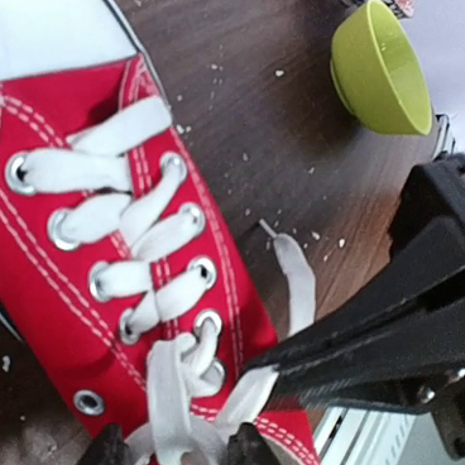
[request] Printing this photo line by line beginning at the top, would the red sneaker located at column 61, row 190 start printing later than the green cup located at column 379, row 78?
[a] yes
[b] no
[reply] [a] yes
[request] If tape were laid horizontally from the left edge of the picture, which would it reach using less tape, the green cup located at column 379, row 78 or the red sneaker located at column 61, row 190?
[a] the red sneaker
[b] the green cup
[reply] [a] the red sneaker
[request] Suppose a depth sensor read the green cup located at column 379, row 78 as exactly as far away as the red sneaker located at column 61, row 190, and the reading for the red sneaker located at column 61, row 190 was accurate. Was the reading for the green cup located at column 379, row 78 too low or too high?
[a] too high
[b] too low
[reply] [b] too low
[request] Printed on a clear overhead transparency and flipped over, which side of the red sneaker located at column 61, row 190 would the green cup located at column 379, row 78 show up on, left or right?
[a] right
[b] left
[reply] [b] left
